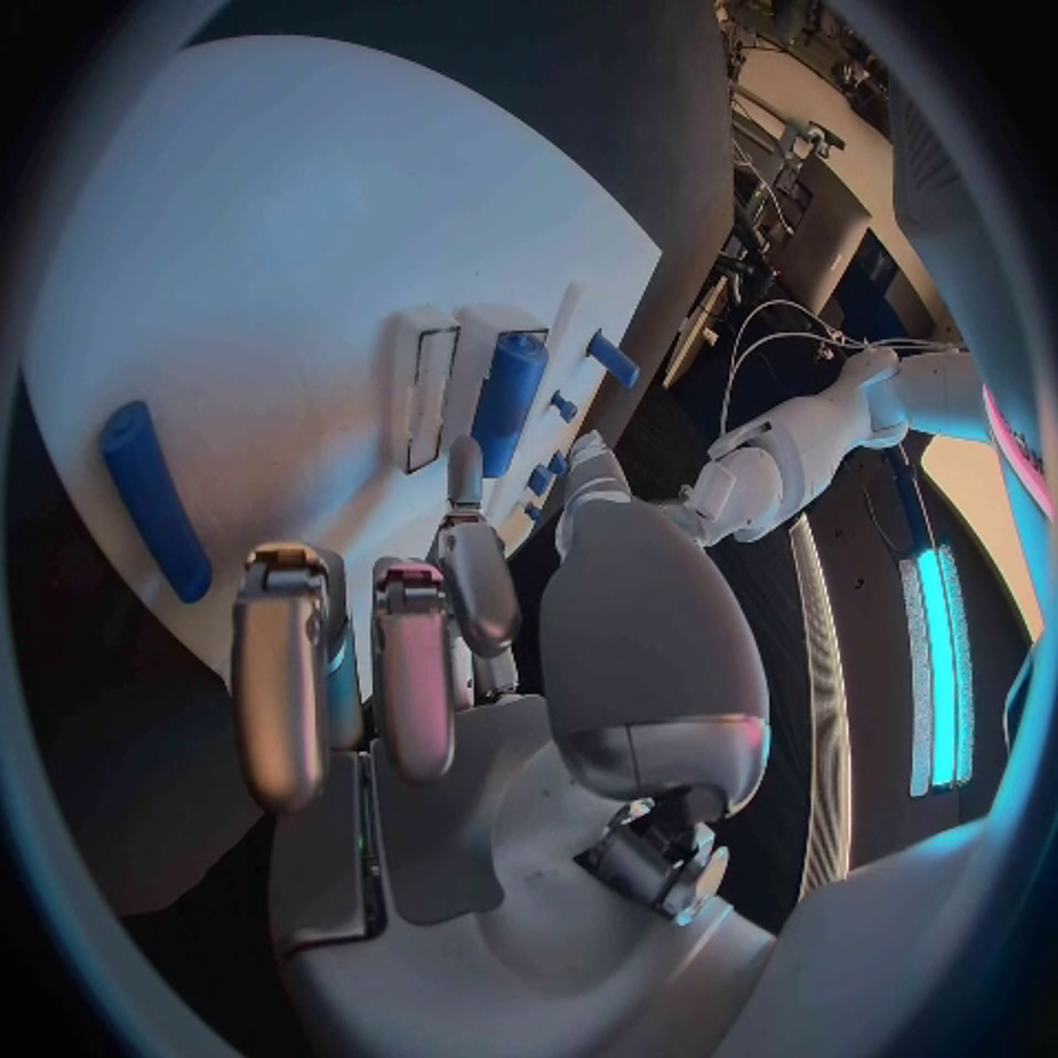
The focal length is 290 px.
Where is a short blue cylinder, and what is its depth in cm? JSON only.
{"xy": [519, 362], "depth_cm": 11.2}
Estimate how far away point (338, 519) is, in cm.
11.7
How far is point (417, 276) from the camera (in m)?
0.08
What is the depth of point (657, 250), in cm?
21.3
